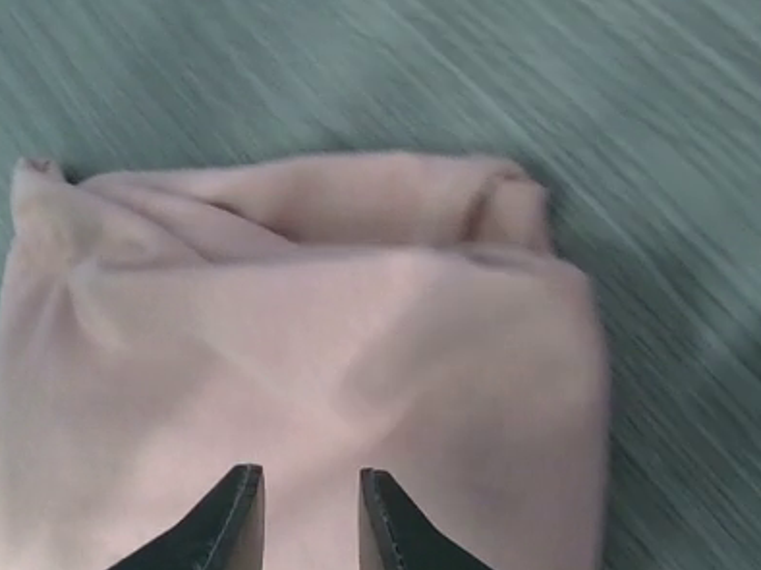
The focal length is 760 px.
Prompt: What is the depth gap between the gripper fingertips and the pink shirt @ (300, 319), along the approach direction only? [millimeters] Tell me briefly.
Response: Approx. 53 millimeters.

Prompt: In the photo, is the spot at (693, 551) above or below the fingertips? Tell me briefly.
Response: The spot at (693, 551) appears below the fingertips in the photo.

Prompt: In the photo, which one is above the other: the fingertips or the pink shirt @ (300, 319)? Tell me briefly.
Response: In the photo, the pink shirt @ (300, 319) is above the fingertips.

